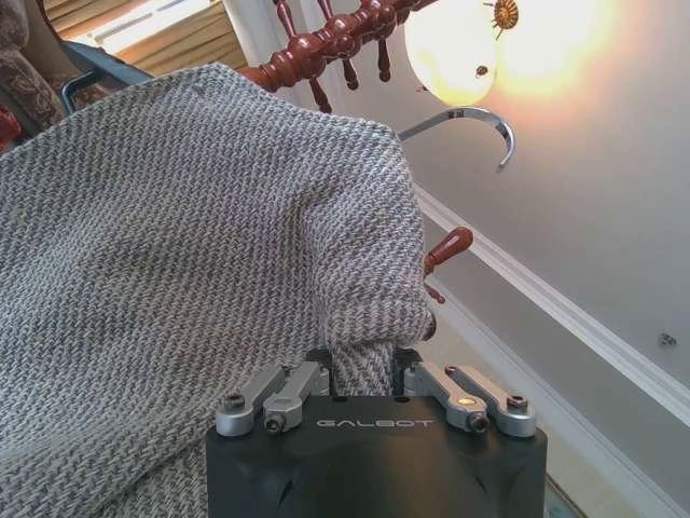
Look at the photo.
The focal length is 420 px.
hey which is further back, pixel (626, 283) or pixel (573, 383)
Pixel (573, 383)

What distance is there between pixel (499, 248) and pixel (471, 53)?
Approx. 1.77 m

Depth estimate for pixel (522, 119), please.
Approx. 2.24 m

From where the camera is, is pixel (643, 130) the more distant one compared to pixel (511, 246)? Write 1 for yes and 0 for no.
0

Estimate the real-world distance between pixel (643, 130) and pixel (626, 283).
Approx. 0.90 m

